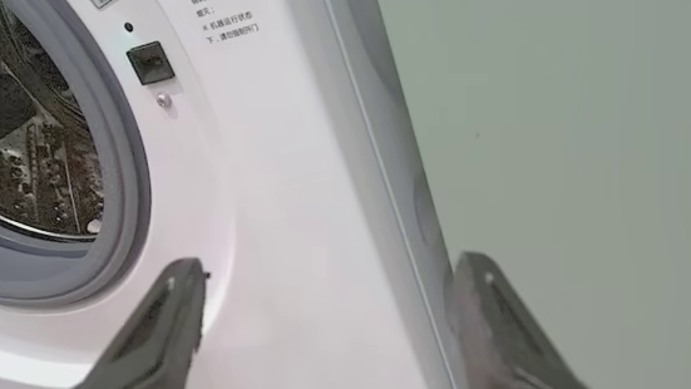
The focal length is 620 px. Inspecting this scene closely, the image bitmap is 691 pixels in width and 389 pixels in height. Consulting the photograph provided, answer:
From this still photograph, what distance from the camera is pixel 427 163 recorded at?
0.331 meters

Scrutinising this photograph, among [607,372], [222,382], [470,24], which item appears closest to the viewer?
[470,24]

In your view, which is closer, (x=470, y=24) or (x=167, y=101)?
(x=470, y=24)

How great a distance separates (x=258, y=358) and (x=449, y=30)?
0.930 feet

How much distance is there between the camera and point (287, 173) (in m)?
0.347

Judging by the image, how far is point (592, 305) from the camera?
36.8 centimetres

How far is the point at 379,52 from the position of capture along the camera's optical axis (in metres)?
0.311

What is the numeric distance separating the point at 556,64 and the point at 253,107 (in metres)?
0.152

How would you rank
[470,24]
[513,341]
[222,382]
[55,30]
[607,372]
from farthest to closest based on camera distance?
[222,382], [607,372], [55,30], [470,24], [513,341]

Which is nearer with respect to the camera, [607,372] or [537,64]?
[537,64]

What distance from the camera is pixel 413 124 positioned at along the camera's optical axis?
340mm

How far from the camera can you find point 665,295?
0.354 metres

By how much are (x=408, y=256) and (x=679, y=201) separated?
151 millimetres

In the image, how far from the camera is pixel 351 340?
421 millimetres

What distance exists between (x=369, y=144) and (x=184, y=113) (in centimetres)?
11.2

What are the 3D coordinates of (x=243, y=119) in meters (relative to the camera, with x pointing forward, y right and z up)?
(0.331, -0.055, 0.040)

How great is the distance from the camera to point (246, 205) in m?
0.368

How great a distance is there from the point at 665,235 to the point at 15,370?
53.6cm

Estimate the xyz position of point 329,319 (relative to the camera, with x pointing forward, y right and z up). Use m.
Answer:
(0.413, -0.011, -0.084)

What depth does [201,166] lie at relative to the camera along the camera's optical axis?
0.379m

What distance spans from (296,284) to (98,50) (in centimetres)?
18.8

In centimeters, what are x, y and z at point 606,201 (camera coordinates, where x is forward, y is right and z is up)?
(32.5, 13.6, -0.4)

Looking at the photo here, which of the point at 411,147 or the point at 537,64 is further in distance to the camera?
the point at 411,147
